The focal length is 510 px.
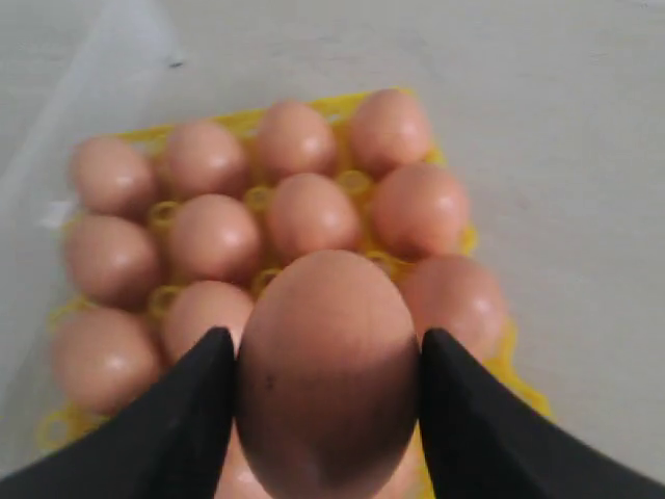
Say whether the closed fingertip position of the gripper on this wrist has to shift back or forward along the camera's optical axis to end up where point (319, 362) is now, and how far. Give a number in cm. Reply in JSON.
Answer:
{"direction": "back", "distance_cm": 2.1}

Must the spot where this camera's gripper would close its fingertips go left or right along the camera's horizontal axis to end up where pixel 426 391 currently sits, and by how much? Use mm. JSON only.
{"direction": "right", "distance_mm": 21}

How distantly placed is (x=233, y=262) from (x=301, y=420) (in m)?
0.14

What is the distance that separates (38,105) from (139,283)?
21.7 centimetres

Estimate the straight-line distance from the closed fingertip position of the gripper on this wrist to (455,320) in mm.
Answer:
85

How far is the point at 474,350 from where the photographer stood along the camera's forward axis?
0.642ft

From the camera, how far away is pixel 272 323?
0.351 feet

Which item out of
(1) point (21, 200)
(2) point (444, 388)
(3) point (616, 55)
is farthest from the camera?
(3) point (616, 55)

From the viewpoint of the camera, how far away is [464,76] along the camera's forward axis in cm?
36.4

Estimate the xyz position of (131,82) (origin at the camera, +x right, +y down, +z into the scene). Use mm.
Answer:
(-139, -102, 361)

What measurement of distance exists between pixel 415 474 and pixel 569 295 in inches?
5.31

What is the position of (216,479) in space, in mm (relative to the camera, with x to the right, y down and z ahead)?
(-23, 51, 105)

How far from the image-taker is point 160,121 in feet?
1.18

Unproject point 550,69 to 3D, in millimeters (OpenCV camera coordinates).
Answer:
(154, -111, 362)

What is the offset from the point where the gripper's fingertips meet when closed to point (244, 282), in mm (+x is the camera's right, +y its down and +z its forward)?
(-39, -7, 112)

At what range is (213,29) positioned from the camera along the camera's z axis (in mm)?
413

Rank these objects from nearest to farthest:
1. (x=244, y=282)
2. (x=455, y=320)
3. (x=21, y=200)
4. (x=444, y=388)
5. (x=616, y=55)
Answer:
(x=444, y=388)
(x=455, y=320)
(x=244, y=282)
(x=21, y=200)
(x=616, y=55)

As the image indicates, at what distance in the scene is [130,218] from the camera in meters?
0.26

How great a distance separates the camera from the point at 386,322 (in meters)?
0.11

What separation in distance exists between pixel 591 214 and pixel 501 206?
0.05 meters

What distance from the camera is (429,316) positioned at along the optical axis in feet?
0.64

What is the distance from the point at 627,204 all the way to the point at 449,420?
251 mm

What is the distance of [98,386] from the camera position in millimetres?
201

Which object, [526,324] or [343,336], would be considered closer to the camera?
[343,336]

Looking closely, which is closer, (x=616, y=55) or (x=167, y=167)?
(x=167, y=167)

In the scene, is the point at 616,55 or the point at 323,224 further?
the point at 616,55

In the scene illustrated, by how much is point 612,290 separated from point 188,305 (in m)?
0.21
